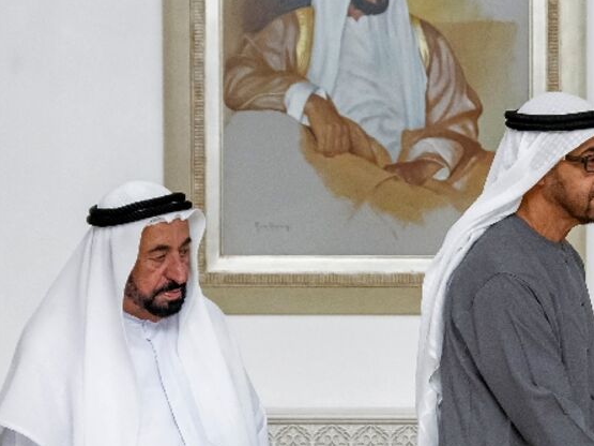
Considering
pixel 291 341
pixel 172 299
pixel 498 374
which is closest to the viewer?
pixel 498 374

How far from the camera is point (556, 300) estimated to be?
10.6 ft

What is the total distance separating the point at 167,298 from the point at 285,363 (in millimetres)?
1734

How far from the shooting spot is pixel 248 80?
5532 mm

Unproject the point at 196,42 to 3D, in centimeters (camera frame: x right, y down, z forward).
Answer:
(-38, -68, 552)

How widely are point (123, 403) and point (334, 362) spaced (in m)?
1.89

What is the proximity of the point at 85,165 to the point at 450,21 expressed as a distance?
4.93ft

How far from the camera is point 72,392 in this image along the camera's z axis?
3.71m

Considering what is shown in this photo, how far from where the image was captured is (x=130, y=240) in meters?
3.85

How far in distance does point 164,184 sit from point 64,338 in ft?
5.79

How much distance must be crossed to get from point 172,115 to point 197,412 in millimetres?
1912

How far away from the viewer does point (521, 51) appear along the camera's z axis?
5474 mm

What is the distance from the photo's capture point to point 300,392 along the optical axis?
549cm

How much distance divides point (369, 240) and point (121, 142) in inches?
40.2

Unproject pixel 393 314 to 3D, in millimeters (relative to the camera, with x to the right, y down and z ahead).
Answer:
(369, 351, 5488)

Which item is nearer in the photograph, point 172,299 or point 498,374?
point 498,374

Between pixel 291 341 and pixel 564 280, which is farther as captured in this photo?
pixel 291 341

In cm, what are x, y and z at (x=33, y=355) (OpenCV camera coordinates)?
(-68, 34, 375)

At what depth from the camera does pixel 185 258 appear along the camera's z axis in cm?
392

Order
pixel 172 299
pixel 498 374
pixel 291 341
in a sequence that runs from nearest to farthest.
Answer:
pixel 498 374 < pixel 172 299 < pixel 291 341

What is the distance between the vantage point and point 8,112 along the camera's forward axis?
18.3ft

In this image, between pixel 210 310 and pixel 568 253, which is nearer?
pixel 568 253

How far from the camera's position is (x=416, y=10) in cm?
550
